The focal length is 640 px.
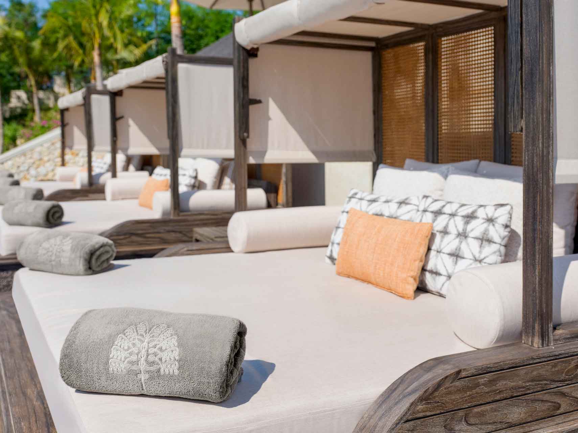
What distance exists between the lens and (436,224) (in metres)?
2.69

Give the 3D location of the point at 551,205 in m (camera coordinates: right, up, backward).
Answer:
(0.70, 0.03, -1.71)

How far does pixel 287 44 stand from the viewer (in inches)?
169

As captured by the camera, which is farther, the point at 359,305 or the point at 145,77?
the point at 145,77

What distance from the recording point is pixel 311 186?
683 centimetres

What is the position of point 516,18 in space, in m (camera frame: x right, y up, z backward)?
(0.62, 0.54, -1.76)

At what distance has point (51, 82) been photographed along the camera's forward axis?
30.0 m

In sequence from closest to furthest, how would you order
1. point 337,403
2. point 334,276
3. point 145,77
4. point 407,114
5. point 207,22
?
point 337,403 < point 334,276 < point 407,114 < point 145,77 < point 207,22

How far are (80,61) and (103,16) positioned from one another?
5144 mm

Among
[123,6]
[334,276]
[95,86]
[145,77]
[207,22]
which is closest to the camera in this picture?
[334,276]

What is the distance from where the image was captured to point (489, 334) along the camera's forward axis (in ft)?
5.99

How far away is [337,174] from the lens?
6.31 meters

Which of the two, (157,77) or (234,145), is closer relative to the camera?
(234,145)

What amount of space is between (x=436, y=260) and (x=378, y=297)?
0.91 ft

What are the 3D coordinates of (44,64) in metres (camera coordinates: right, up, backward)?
(-9.38, 5.85, -24.75)

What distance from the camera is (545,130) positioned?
1700mm

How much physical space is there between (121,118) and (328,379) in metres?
6.17

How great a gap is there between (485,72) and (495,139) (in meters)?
0.39

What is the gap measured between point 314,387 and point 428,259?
1141 mm

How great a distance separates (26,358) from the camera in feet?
8.18

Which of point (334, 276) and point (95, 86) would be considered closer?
point (334, 276)

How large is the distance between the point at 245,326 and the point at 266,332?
48 cm

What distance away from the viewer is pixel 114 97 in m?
7.25
